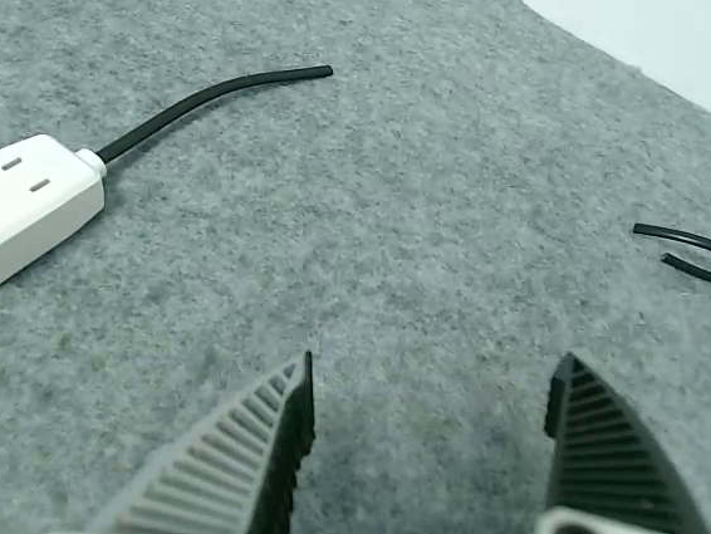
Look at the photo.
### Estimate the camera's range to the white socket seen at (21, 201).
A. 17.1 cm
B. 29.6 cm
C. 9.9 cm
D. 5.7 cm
A

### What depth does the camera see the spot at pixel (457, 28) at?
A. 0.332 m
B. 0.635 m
A

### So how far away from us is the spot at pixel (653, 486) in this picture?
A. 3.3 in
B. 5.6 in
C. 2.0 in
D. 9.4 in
A

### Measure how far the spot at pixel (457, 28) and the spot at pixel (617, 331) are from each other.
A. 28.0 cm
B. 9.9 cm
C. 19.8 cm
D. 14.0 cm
C

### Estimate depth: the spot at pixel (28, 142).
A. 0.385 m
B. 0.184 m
B

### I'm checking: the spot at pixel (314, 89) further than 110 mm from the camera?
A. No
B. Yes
B

